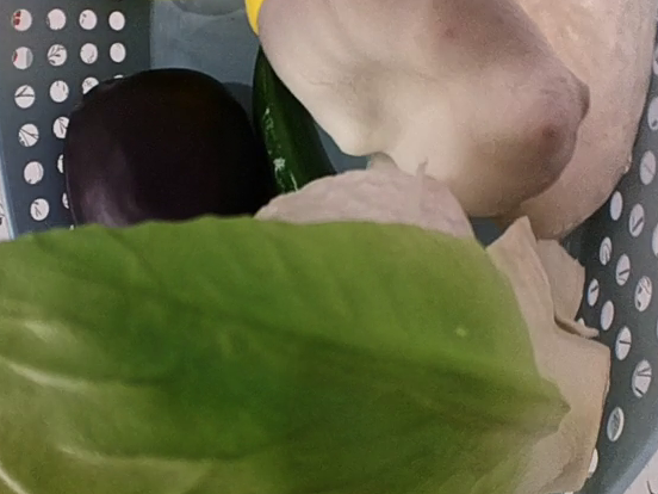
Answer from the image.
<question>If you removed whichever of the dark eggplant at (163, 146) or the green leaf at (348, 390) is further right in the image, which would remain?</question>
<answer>the dark eggplant</answer>
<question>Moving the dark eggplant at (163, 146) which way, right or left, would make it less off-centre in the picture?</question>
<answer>right</answer>
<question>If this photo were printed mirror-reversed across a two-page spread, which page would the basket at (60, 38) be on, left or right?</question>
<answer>right</answer>
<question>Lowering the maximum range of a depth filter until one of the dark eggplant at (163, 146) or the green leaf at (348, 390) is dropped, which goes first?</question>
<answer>the dark eggplant</answer>
